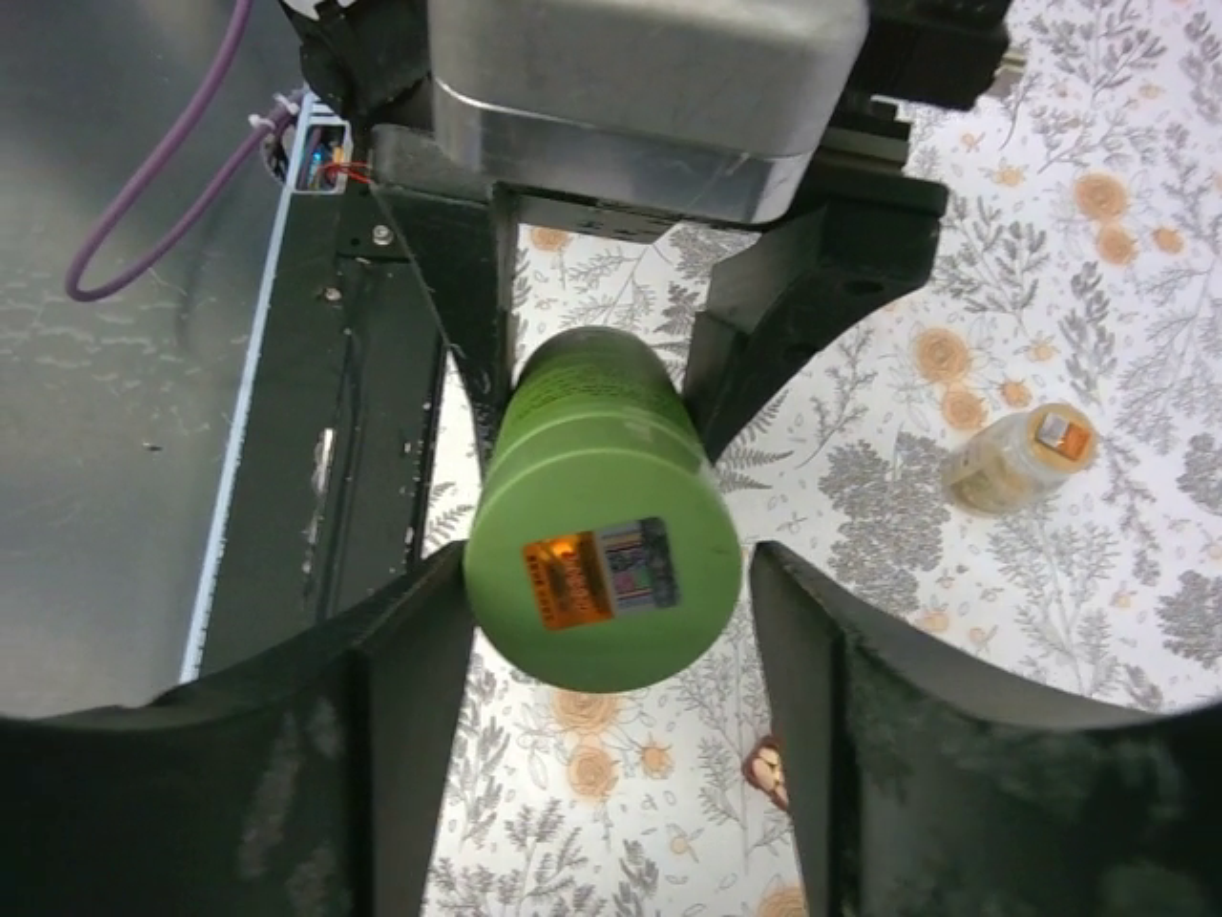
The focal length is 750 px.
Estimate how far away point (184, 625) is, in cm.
45.9
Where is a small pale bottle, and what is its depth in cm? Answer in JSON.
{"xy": [1033, 449], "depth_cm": 39.2}
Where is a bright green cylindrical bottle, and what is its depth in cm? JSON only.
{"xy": [604, 558], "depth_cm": 13.0}
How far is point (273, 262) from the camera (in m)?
0.524
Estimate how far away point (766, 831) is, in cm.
43.0
